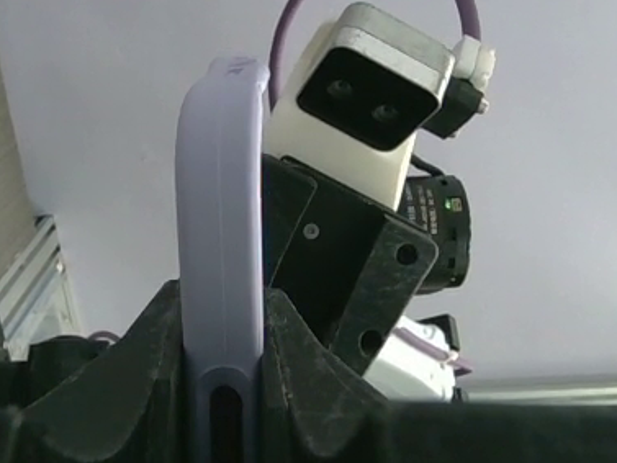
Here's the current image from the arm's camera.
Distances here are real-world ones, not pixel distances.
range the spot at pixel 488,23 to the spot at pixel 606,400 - 0.51 m
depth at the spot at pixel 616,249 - 0.91 m
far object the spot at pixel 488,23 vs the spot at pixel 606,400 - the spot at pixel 606,400
